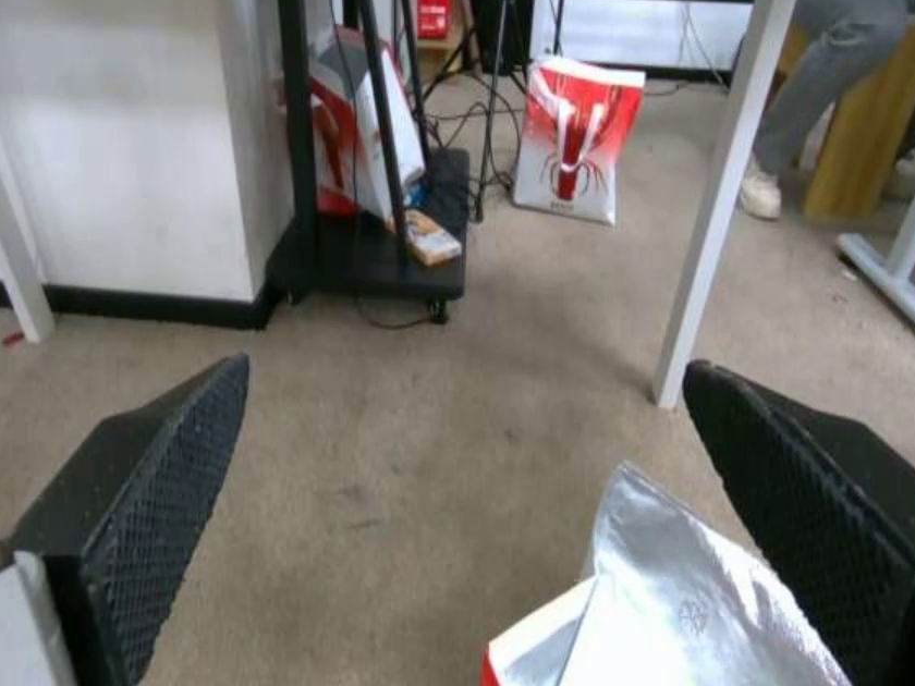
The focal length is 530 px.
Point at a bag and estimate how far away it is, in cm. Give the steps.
Pixel: (582, 105)
Edges: (523, 127), (621, 147)
Size in the image = sqrt((621 - 523)^2 + (147 - 127)^2) = 100 px
Actual size ≈ 25.9 cm
Depth = focal length * actual size / size in the image = 530 * 25.9 / 100 = 137.3 cm
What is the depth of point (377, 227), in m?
1.246
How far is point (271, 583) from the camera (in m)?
0.700
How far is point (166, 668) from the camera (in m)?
0.613
